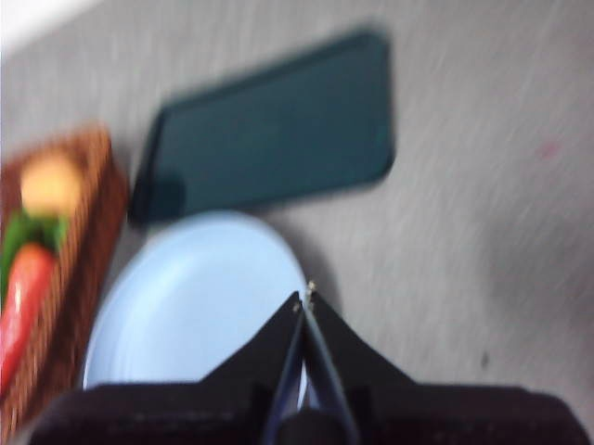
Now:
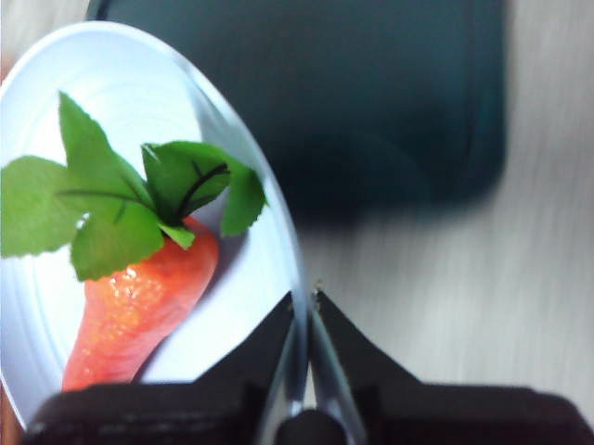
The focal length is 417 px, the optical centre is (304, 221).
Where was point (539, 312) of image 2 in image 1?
[414, 234]
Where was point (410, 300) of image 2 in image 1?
[343, 243]
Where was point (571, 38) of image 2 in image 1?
[425, 103]
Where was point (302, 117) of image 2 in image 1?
[286, 150]
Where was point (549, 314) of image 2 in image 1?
[419, 234]
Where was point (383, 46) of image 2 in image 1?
[334, 112]
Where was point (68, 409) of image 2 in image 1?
on the gripper
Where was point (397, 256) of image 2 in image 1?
[336, 219]
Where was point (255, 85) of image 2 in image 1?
[260, 137]
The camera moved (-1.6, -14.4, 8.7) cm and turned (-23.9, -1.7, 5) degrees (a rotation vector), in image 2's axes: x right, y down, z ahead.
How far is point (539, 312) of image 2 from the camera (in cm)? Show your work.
Match in image 1: (414, 234)
Lens distortion: small
With the camera's turn undone = (414, 234) rotated by (23.9, 1.7, -5) degrees = (430, 39)
Disparity in y = 39 - 312 = -273 px
Pixels from centre = 39 - 221 = -182 px
Depth = (focal length · move down - pixels from centre · move ahead) / disparity = (417 · (-14.4) - (-182) · 8.7) / (-273) = (-6004.8 - (-1583.4)) / (-273) = -4421.4 / (-273) = 16.2 cm
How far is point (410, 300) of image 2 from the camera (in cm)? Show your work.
Match in image 1: (343, 243)
Lens distortion: small
With the camera's turn undone = (343, 243) rotated by (23.9, 1.7, -5) degrees = (353, 57)
Disparity in y = 57 - 300 = -243 px
Pixels from centre = 57 - 221 = -164 px
Depth = (focal length · move down - pixels from centre · move ahead) / disparity = (417 · (-14.4) - (-164) · 8.7) / (-243) = (-6004.8 - (-1426.8)) / (-243) = -4578 / (-243) = 18.8 cm
